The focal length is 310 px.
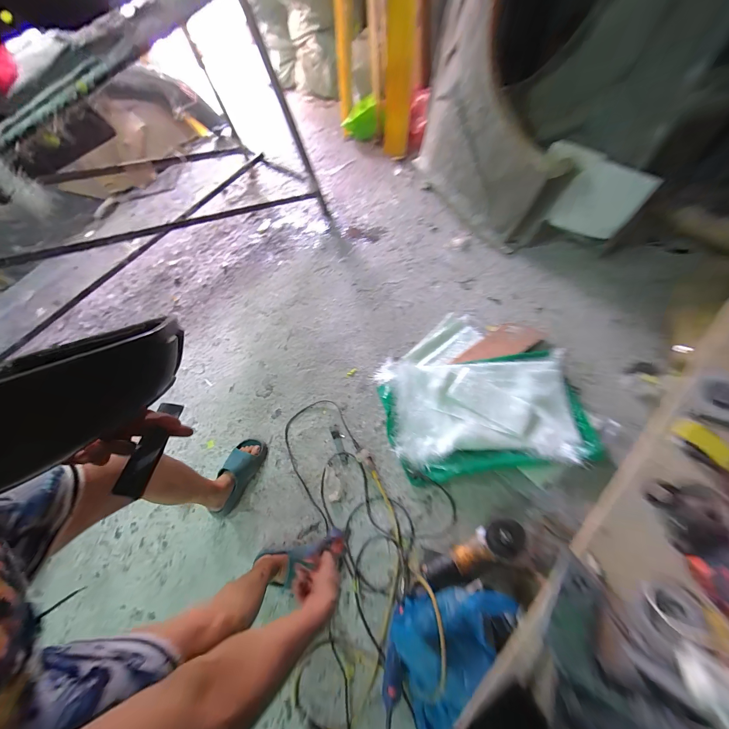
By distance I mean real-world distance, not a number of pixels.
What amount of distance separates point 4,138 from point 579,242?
5.874 feet

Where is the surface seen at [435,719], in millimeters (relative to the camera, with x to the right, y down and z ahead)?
(158, 786, 686)

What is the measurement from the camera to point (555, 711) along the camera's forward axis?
41.5 centimetres

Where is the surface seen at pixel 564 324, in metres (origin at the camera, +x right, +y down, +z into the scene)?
(0.692, -0.137, 1.070)

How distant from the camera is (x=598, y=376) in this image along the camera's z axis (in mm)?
995

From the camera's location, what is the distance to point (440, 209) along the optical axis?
1.380 meters

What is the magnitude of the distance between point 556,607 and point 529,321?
88.8 cm

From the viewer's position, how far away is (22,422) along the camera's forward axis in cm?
33.2

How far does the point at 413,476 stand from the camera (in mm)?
963

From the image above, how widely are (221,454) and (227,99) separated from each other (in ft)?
5.620

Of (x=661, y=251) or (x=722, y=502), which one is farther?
(x=661, y=251)

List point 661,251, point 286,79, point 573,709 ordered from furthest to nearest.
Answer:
point 286,79, point 661,251, point 573,709

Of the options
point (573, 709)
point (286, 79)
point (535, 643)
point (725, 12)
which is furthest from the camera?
point (286, 79)

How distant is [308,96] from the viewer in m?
1.942

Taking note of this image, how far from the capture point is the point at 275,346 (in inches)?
49.86

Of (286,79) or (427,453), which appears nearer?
(427,453)

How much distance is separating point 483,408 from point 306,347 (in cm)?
69.5

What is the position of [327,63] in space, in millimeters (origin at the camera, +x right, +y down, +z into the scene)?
(-204, -1643, 1688)

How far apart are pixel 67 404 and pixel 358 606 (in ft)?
2.759

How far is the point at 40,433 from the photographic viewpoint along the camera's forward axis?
338mm

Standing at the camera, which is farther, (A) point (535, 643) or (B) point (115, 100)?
(B) point (115, 100)

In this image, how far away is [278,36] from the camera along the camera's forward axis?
180.8cm

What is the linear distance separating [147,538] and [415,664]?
2.878 ft
